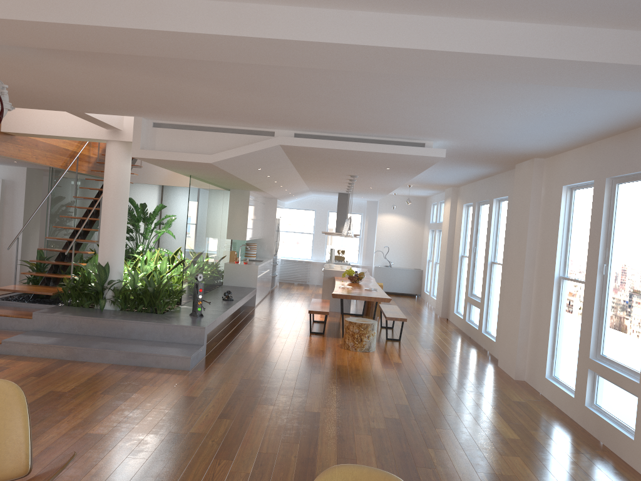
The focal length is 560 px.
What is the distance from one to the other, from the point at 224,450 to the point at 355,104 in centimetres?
289

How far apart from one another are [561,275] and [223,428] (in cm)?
398

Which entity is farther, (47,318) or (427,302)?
(427,302)

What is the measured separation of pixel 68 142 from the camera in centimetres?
906

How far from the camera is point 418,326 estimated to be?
1015 cm

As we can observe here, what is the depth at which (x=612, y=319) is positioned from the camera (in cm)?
496

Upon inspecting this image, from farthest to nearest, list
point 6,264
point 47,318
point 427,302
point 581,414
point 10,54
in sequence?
point 427,302 > point 6,264 > point 47,318 > point 581,414 > point 10,54

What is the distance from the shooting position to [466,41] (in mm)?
2865

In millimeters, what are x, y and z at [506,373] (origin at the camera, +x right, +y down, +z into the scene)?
(2363, 1693, 7067)

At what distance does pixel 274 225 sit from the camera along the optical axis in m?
13.4

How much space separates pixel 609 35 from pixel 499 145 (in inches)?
127

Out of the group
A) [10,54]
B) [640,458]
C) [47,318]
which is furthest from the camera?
[47,318]

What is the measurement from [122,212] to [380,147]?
11.7 feet

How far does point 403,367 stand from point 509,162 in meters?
2.99

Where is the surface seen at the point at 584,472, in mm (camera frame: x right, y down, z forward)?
(1970, 1732, 4146)

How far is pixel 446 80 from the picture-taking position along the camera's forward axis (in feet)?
12.1

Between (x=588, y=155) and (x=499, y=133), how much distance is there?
975 mm

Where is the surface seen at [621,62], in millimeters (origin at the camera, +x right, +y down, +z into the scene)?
(1541, -912, 2844)

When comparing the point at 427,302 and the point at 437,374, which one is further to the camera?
the point at 427,302

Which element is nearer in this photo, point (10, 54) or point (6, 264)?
point (10, 54)

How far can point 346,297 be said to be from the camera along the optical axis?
8.19m

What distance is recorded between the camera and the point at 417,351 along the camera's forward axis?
7.96 meters

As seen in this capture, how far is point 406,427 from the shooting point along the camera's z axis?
4.81 meters
